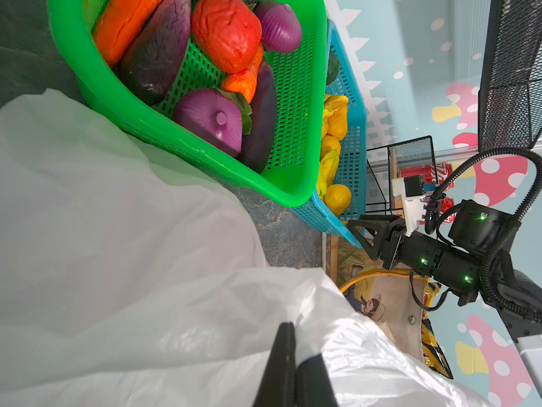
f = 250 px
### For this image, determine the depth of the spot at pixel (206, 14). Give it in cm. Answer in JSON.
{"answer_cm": 25.2}

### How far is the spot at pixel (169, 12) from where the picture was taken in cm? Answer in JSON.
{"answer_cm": 24.1}

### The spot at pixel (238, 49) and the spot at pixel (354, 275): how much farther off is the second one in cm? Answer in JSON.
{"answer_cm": 24.6}

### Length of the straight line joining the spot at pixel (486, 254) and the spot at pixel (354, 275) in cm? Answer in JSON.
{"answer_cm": 24.4}

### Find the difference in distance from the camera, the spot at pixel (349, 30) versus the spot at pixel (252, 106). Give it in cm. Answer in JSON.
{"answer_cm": 14.0}

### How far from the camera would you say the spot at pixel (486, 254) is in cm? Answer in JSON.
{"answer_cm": 31.5}

